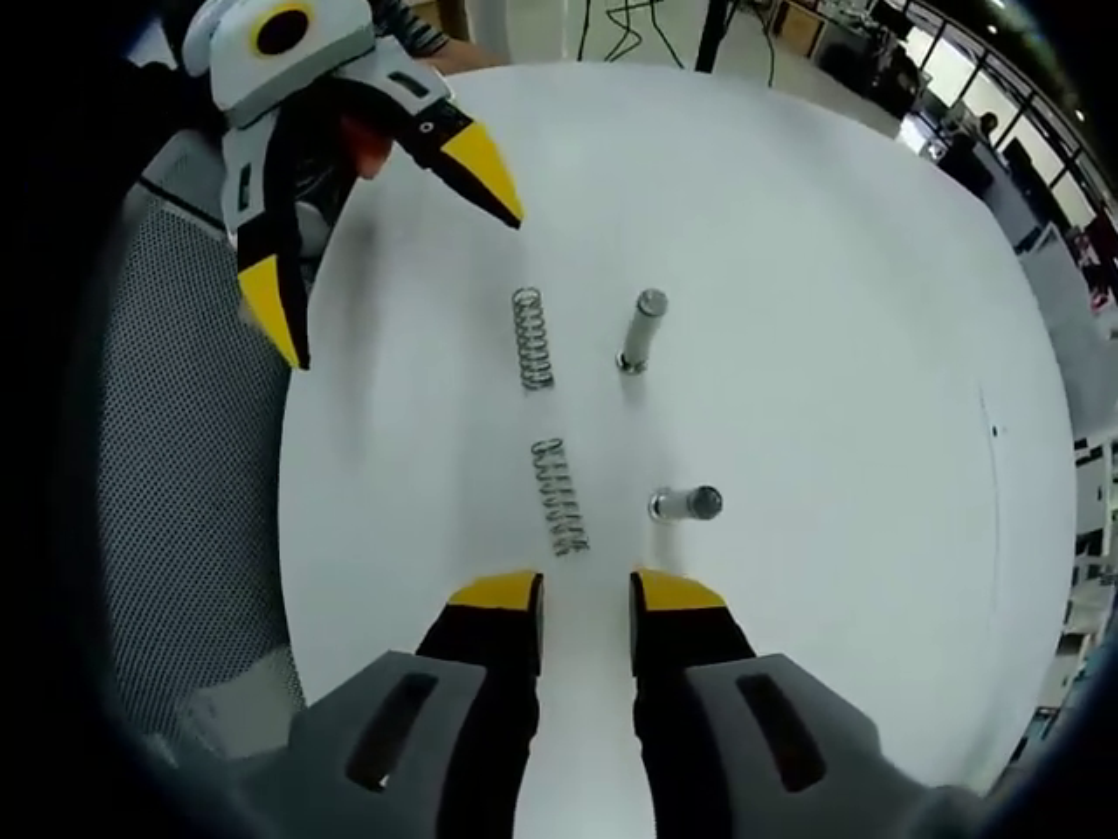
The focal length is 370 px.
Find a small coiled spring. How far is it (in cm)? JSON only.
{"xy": [549, 455], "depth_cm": 17.3}
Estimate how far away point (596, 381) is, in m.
0.18
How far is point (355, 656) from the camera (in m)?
0.14
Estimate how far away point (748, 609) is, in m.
0.15
